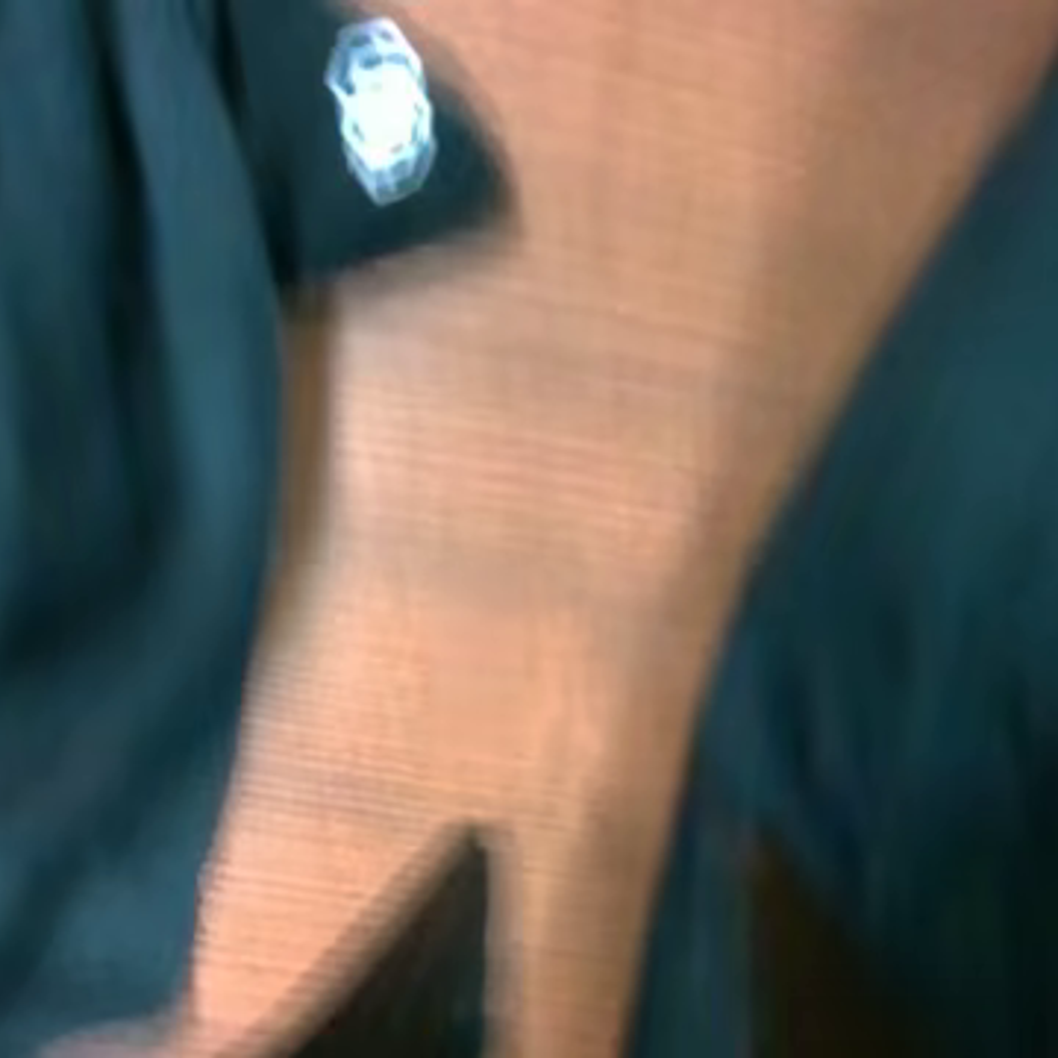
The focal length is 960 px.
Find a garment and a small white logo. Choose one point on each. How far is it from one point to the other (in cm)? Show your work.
Garment: at (19, 192), depth ≈ 14.4 cm
Small white logo: at (377, 86), depth ≈ 18.1 cm
Offset in the image plane ≈ 5.6 cm
Depth offset = 18.1 - 14.4 = 3.7 cm
Distance = √(offset in the image plane² + depth offset²) = √(5.6² + 3.7²) = 6.7 cm
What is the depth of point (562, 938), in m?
0.21
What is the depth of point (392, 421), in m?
0.20
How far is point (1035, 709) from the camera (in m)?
0.22
